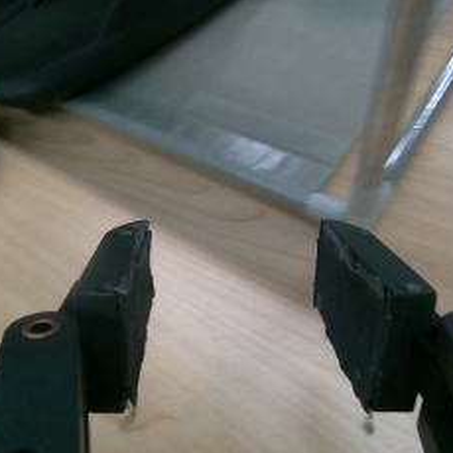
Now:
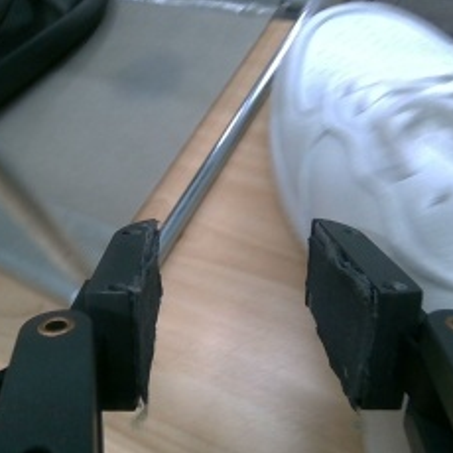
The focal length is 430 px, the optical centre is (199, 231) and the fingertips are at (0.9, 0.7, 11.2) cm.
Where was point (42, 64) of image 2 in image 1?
out of view
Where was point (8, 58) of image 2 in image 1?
out of view
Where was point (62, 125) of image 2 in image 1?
[260, 45]
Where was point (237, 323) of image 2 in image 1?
out of view
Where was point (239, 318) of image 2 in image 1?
out of view
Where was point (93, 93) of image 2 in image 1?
[290, 17]
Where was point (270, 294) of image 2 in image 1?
out of view
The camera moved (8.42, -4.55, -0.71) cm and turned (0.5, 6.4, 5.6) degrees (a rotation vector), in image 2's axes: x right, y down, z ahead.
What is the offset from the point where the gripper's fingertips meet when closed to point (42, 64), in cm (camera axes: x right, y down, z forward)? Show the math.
Same point in image 1: out of view, so can't triangulate
Depth by eye ≈ 29.8 cm
Right of the camera ≈ -11.0 cm
Down from the camera ≈ -11.7 cm
Offset = (right, down, depth) − fingertips = (-11.0, -11.7, 29.8) − (0.9, 0.7, 11.2) = (-11.9, -12.4, 18.6) cm
Between the fingers? no
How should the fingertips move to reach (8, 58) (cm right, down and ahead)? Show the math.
Same point in image 1: out of view, so can't triangulate
Depth by eye ≈ 27.9 cm
Right of the camera ≈ -12.5 cm
Down from the camera ≈ -11.4 cm
Offset = (right, down, depth) − fingertips = (-12.5, -11.4, 27.9) − (0.9, 0.7, 11.2) = (-13.4, -12.1, 16.7) cm
Between the fingers? no
